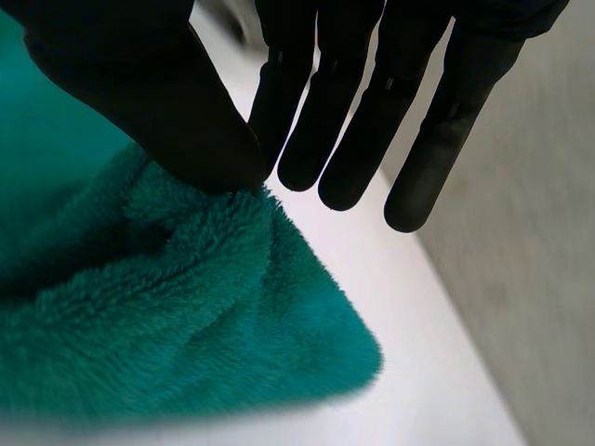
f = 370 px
the spot at (212, 26) camera depth:
436mm.
depth reading for the spot at (437, 75):
652mm.
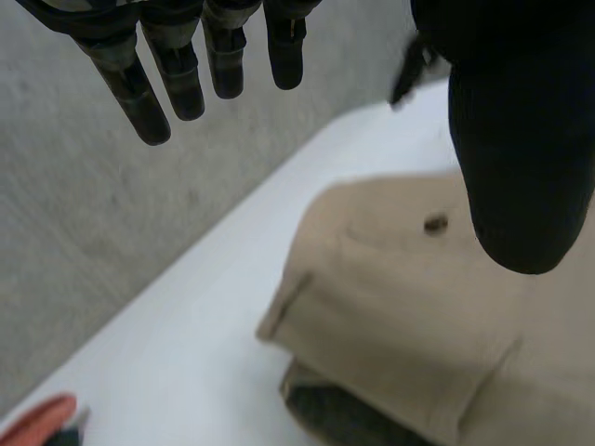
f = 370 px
the spot at (315, 176) camera depth:
643mm.
depth reading for the spot at (233, 167):
748mm.
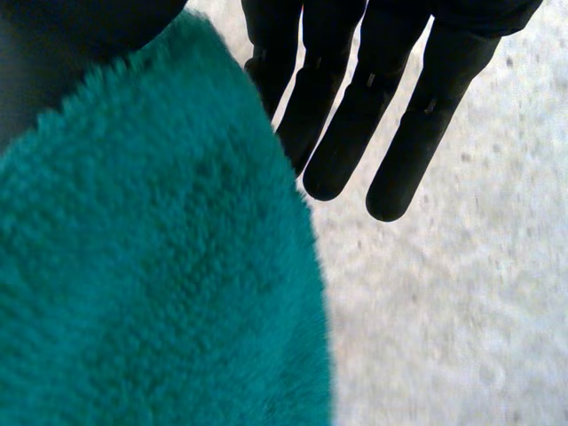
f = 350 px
the spot at (405, 289) camera depth:
459mm.
depth reading for the spot at (467, 361):
426mm.
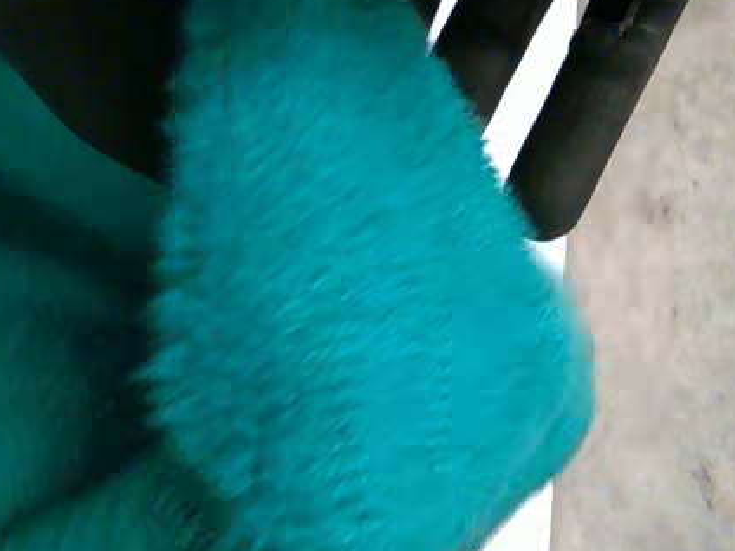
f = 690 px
the spot at (680, 538) camera depth:
510mm.
depth reading for the spot at (706, 205):
541mm.
